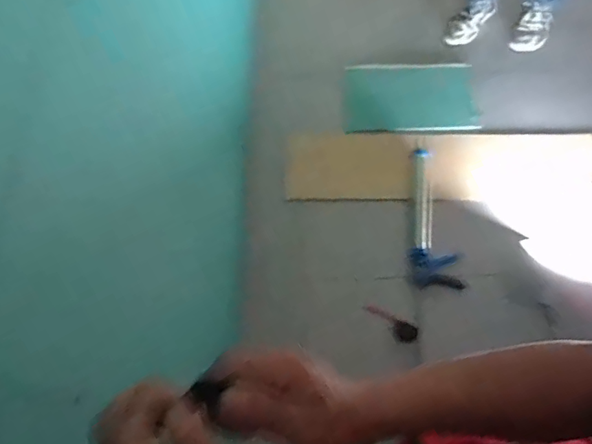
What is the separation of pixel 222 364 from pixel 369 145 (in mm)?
1482

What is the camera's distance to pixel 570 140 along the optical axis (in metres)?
1.655

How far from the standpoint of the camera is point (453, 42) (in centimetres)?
194.8

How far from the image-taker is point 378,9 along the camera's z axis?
2165mm

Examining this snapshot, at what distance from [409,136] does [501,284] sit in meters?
0.569

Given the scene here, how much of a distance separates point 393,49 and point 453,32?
39.2 cm

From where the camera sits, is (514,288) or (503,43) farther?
(503,43)

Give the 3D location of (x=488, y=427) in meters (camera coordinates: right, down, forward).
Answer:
(0.151, 0.161, 0.389)

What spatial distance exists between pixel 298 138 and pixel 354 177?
0.240m

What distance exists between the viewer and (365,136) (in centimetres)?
173.0

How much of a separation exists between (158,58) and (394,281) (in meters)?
0.970

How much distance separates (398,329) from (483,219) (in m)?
0.418

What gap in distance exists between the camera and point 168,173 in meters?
1.370

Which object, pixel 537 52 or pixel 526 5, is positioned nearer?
pixel 526 5

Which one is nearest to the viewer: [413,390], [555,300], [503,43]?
[413,390]

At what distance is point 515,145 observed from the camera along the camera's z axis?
1.671 meters

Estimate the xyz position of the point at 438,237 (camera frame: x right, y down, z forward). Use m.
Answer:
(0.450, 0.050, 1.571)

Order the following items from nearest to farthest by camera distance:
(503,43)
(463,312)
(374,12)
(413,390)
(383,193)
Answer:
(413,390), (463,312), (383,193), (503,43), (374,12)

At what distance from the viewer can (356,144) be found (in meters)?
1.733

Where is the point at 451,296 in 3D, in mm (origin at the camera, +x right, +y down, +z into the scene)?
(496, 236, 1586)

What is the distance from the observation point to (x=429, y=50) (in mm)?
2169

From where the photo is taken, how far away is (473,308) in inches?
61.27
